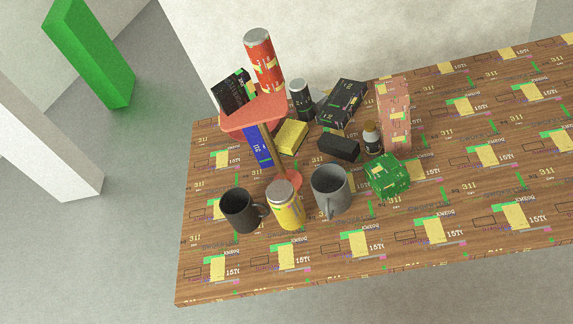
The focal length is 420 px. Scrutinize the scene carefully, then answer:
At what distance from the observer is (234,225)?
1046 millimetres

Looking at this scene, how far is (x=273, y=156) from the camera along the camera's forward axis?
3.389 feet

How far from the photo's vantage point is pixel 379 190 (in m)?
0.999

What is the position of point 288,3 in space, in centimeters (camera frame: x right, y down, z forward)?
(0.5, -51.6, 137.5)

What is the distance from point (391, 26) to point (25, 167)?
178.9 cm

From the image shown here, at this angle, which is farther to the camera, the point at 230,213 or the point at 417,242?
the point at 230,213

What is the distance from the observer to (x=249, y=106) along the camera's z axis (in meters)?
0.898

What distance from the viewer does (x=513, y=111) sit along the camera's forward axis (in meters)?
1.094

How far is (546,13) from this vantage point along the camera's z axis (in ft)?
7.327

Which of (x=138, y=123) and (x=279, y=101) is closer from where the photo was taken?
(x=279, y=101)

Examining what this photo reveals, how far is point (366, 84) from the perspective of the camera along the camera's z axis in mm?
1240

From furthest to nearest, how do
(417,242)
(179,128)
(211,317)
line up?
(179,128)
(211,317)
(417,242)

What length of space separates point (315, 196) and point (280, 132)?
0.894 ft

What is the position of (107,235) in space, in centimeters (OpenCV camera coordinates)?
(-87.7, 36.2, 207.1)

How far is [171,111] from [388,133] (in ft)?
5.832

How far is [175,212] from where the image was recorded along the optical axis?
6.727ft

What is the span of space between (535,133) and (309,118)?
58.3cm
